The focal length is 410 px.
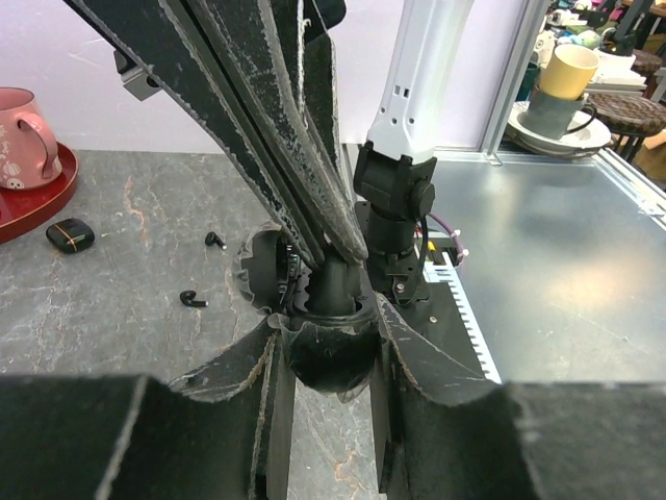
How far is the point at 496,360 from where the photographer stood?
42.4cm

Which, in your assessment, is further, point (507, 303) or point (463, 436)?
point (507, 303)

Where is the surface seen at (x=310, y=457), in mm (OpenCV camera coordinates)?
(-24, 172, 337)

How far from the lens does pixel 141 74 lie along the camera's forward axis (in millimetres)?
131

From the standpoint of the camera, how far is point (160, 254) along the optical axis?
50.8 cm

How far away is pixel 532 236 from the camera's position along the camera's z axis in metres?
0.596

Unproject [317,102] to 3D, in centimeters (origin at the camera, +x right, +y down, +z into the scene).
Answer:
(-0.7, -4.6, 12.6)

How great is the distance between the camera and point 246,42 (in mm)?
84

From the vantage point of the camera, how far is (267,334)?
0.344 ft

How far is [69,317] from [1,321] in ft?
0.206

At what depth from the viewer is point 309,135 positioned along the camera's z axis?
0.098 m

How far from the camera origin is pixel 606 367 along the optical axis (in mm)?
429

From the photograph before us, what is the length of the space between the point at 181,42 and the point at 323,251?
5.8cm

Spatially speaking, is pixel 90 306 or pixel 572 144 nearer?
pixel 90 306

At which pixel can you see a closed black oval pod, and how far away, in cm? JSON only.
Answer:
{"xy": [69, 235], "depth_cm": 48.7}

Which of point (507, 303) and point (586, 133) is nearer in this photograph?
point (507, 303)

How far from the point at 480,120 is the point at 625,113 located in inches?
34.48

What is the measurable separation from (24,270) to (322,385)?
0.511 m
